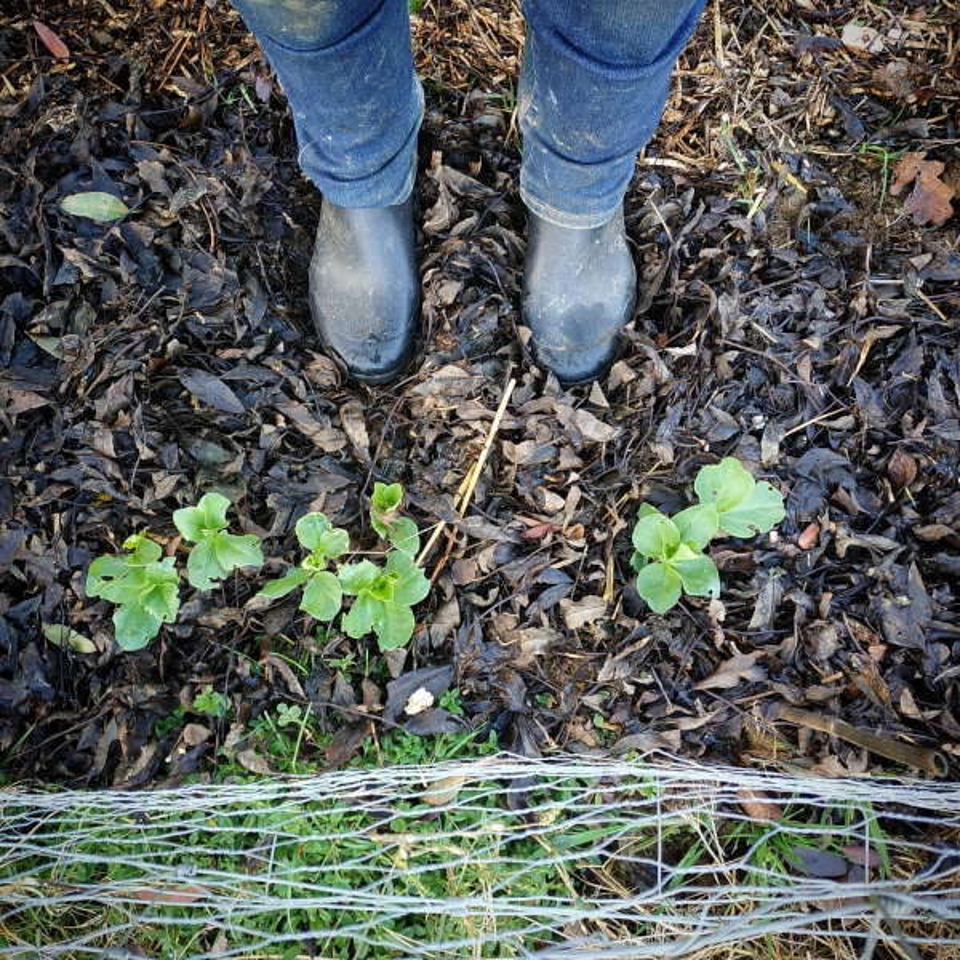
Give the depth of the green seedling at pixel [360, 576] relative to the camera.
1.17 metres
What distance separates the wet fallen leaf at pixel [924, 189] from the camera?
1.34 metres
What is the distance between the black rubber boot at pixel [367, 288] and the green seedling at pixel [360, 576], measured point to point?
0.28 metres
